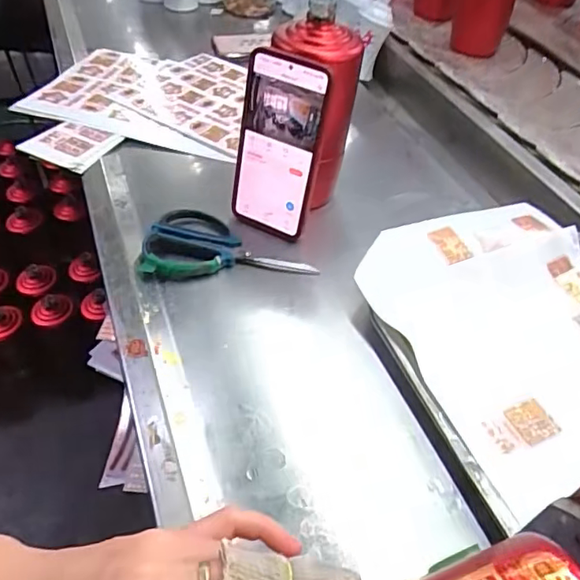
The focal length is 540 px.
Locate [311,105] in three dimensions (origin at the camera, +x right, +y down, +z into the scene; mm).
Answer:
(19, -160, 468)

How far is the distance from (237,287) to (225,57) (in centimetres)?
48.6

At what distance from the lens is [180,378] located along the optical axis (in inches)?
16.82

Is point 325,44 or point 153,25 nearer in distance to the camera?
point 325,44

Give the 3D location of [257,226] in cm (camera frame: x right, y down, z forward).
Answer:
(-3.4, -6.6, 55.9)

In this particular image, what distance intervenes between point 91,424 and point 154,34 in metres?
0.775

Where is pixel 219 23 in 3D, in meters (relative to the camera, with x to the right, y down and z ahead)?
(-0.135, -0.512, 1.032)

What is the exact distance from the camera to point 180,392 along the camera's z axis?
418 mm

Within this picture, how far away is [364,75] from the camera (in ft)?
2.793

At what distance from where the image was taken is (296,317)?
1.623ft

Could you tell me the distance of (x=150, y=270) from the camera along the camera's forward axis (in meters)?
0.496

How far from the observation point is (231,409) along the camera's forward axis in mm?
414

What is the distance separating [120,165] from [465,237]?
394 millimetres

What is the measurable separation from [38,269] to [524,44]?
0.954 metres

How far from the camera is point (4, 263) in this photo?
1163mm

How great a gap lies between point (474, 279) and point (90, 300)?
2.462 ft

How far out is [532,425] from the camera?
415mm

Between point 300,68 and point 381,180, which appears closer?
point 300,68

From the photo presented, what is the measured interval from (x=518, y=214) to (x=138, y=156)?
0.435 m

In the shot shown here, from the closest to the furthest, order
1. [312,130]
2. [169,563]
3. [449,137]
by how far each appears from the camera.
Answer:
[169,563] < [312,130] < [449,137]

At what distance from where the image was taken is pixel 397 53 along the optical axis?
2.730ft

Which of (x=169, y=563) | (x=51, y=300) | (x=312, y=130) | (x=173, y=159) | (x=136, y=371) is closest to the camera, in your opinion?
(x=169, y=563)
